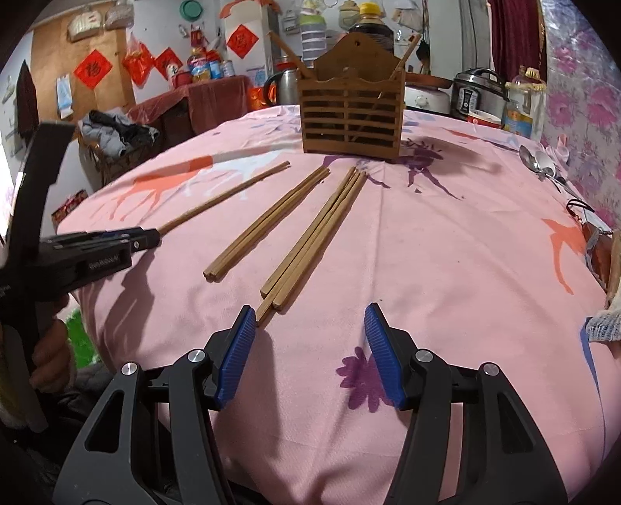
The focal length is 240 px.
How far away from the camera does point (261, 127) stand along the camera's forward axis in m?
0.538

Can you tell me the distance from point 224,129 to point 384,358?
691 mm

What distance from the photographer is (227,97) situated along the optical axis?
1.689 meters

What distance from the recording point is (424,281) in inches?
5.62

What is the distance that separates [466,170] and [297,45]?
8.963 feet

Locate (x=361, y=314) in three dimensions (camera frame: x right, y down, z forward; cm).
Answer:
(2.9, 3.7, 12.9)

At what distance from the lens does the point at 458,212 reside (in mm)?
200

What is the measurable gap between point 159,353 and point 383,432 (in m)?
0.126

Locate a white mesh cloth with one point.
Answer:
(605, 326)

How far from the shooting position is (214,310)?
5.37 inches

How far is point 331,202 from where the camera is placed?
0.223 metres

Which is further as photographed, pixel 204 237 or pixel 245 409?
pixel 204 237

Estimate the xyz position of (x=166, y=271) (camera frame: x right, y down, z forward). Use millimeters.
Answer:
(-115, 18, 165)

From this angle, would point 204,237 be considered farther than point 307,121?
No

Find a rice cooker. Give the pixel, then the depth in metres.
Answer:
[481,93], 0.593 metres

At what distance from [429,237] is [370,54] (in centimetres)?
29.0

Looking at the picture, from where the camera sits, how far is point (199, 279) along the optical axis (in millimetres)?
158

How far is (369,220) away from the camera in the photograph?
0.654ft

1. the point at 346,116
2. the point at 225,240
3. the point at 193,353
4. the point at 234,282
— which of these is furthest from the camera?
the point at 346,116
